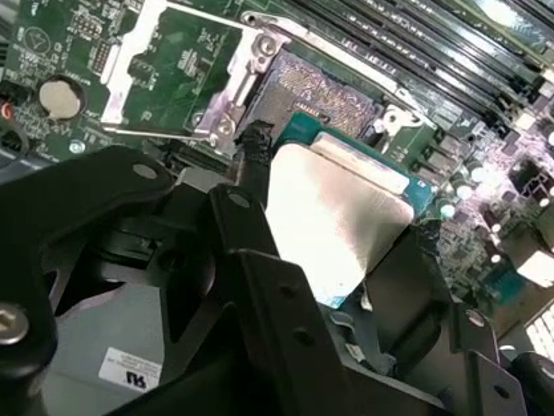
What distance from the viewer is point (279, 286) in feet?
0.279

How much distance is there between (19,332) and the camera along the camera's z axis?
6.1 centimetres

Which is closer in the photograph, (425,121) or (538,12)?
(538,12)

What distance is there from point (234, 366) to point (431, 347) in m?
0.057

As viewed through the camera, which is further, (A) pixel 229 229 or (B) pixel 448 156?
(B) pixel 448 156

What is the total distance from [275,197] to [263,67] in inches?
4.98

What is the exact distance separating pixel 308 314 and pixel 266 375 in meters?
0.015

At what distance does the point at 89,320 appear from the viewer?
22.5 centimetres

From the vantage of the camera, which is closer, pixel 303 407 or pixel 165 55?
pixel 303 407

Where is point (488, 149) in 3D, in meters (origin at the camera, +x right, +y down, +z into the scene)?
(0.111, -0.031, 0.276)

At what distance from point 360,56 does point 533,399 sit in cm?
18.8

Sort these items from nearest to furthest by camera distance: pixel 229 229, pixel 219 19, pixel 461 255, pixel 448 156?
1. pixel 229 229
2. pixel 219 19
3. pixel 448 156
4. pixel 461 255

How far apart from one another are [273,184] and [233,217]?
0.042m

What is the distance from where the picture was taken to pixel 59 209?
8.4cm

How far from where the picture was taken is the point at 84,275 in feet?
0.326

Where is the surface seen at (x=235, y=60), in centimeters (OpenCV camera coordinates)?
(-1.9, -6.9, 25.3)

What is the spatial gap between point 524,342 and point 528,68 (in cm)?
14.8

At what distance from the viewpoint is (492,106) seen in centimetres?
26.1

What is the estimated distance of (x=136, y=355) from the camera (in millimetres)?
224

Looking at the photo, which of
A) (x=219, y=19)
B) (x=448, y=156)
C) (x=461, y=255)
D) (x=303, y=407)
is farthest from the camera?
(x=461, y=255)

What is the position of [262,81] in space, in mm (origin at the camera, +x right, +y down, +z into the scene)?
(-7, -60, 258)

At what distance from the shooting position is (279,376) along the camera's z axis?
0.067 m

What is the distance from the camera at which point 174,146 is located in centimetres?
28.1
